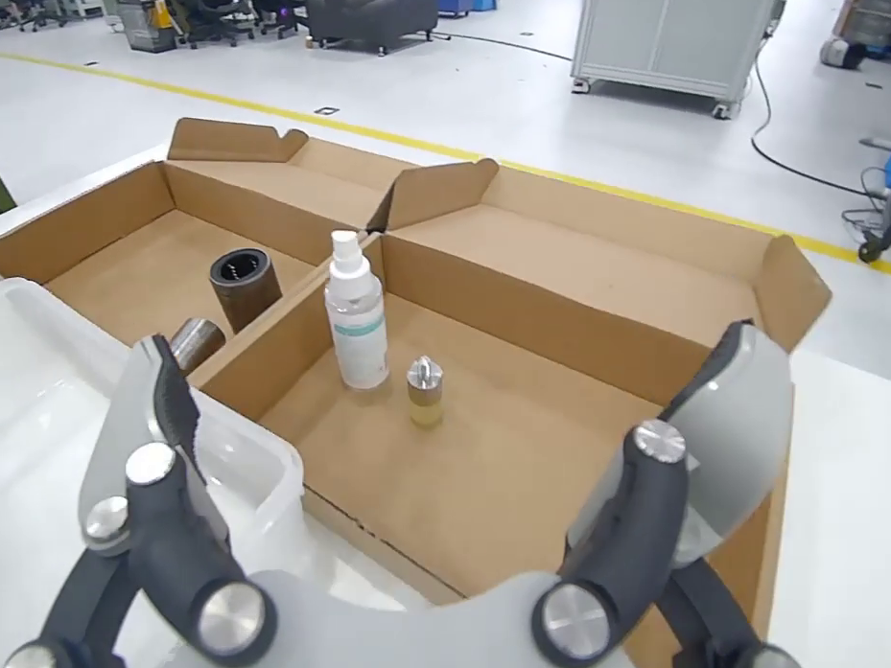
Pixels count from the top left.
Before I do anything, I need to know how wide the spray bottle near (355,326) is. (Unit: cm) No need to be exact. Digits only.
4

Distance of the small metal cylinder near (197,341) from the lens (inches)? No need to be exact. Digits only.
14

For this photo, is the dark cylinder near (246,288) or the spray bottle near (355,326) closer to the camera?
spray bottle

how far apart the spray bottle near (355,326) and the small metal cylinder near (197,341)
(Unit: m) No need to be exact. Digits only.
0.14

